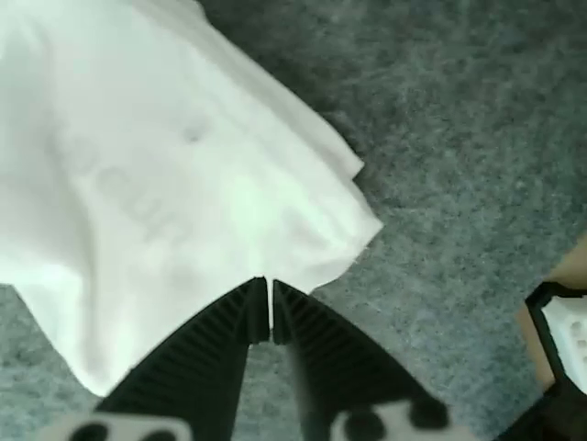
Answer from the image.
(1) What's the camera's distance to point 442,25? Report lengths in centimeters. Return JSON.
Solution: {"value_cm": 16.3}
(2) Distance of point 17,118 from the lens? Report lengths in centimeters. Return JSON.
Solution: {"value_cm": 17.1}
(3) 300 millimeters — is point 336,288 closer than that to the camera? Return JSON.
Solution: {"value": true}
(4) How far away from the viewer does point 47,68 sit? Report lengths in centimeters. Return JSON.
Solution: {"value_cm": 16.5}
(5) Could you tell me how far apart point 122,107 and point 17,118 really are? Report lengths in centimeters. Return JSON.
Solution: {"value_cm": 4.4}
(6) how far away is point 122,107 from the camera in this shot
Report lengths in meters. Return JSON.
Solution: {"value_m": 0.170}
